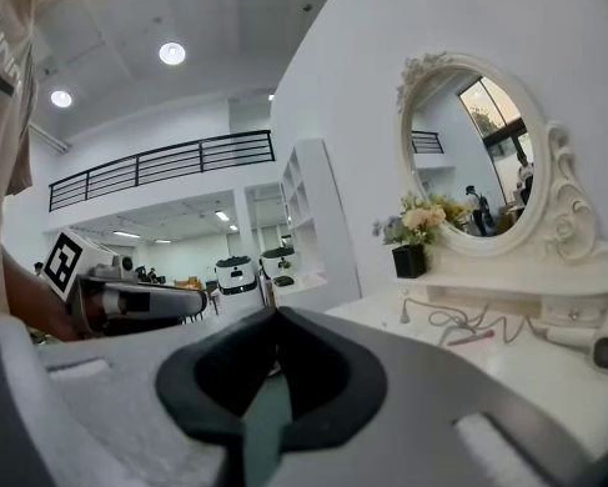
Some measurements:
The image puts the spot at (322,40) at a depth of 0.9 m.
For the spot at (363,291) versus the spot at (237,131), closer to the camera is the spot at (363,291).
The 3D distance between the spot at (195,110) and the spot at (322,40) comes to 4.2 m.
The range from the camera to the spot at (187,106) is 3.4 m.
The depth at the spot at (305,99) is 1.6 m.
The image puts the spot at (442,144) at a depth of 0.6 m.
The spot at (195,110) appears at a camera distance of 3.4 m.
